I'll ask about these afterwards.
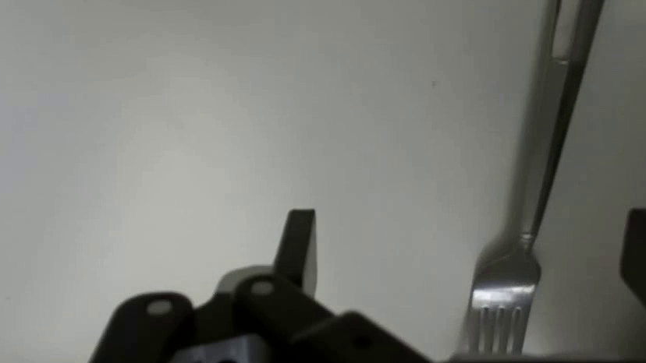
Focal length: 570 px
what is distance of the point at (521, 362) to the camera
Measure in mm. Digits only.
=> 95
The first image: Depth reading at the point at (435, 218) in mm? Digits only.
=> 224
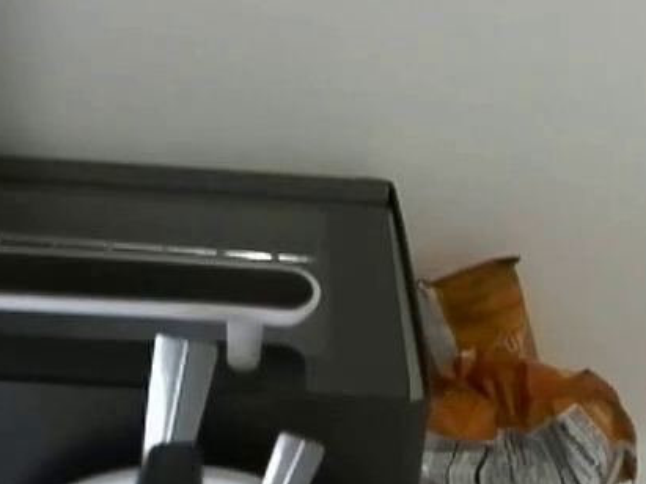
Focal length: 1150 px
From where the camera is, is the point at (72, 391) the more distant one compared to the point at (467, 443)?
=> no
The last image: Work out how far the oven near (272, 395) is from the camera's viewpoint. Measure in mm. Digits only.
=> 396
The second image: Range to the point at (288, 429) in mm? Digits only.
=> 400
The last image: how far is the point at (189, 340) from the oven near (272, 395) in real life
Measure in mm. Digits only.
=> 41
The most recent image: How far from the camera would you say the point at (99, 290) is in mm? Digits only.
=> 376
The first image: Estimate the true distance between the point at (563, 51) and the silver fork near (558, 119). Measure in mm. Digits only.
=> 26
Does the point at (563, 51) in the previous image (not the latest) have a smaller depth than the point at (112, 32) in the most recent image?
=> yes
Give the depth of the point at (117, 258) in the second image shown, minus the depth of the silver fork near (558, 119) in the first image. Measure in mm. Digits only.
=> 185
